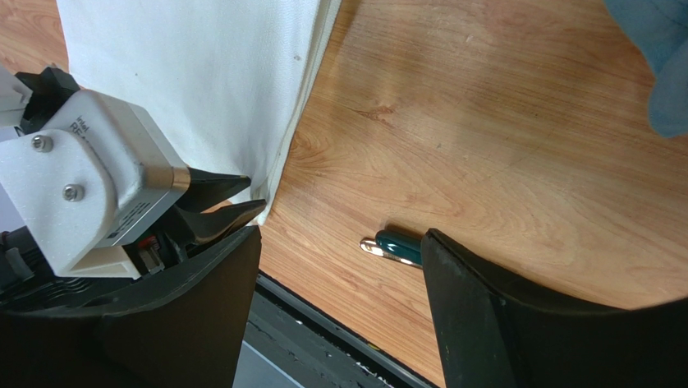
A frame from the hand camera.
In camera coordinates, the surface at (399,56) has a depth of 17.1 cm.
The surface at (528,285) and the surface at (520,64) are 9.9 cm apart.
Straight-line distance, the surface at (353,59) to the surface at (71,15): 29.4 cm.
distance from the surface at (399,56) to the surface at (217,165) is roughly 19.5 cm
